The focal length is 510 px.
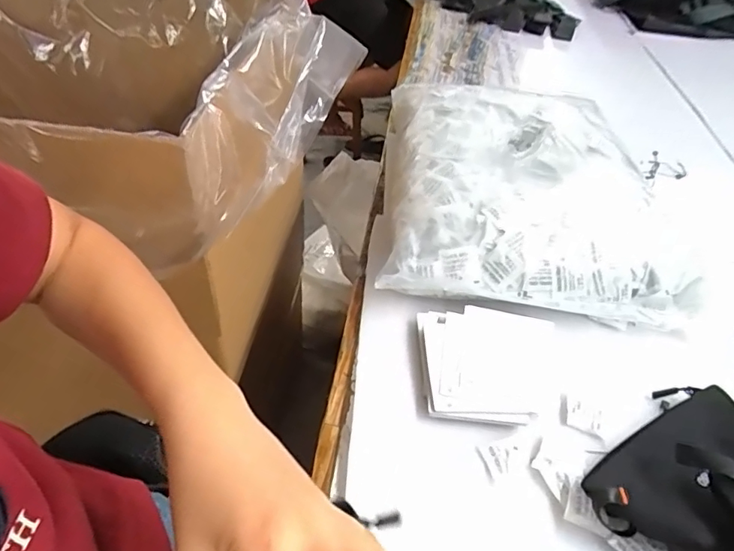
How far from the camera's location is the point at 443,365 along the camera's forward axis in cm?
49.0

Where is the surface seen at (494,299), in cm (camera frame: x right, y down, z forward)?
(13.8, 2.5, 54.8)

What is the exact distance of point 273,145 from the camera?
18.27 inches

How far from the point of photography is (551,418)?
1.577 feet

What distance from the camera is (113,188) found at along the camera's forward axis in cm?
43.9

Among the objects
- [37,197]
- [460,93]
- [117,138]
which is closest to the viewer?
[37,197]

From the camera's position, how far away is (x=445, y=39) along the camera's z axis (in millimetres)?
1349

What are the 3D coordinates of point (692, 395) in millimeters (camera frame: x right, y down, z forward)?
(318, 118, 497)

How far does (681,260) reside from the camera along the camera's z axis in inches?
22.47

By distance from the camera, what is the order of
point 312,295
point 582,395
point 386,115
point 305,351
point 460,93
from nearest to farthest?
1. point 582,395
2. point 460,93
3. point 312,295
4. point 305,351
5. point 386,115

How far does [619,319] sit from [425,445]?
26.4 cm

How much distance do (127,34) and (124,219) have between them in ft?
1.608

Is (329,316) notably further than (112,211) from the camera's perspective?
Yes

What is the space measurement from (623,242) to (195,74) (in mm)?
652

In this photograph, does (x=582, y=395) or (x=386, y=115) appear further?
(x=386, y=115)

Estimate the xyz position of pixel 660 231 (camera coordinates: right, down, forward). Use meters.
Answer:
(0.340, -0.051, 0.590)

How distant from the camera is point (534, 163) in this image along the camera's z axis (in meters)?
0.623

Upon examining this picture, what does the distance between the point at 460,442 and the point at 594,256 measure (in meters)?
0.253

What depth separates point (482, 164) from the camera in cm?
62.4

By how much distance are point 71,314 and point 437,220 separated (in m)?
0.366

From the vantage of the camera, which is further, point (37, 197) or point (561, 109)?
point (561, 109)

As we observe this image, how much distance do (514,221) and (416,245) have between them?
11.3 cm

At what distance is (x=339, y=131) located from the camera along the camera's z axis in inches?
88.33
